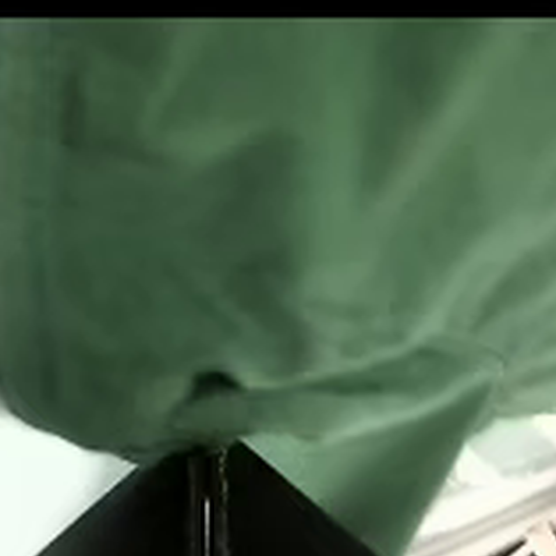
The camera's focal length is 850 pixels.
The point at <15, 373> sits 13.3 cm from the camera.
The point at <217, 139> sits 12.1 cm from the camera.
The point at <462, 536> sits 50.0 cm from the camera.
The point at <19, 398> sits 13.8 cm from the camera.
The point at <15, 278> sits 11.8 cm from the camera.
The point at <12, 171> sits 10.5 cm from the camera.
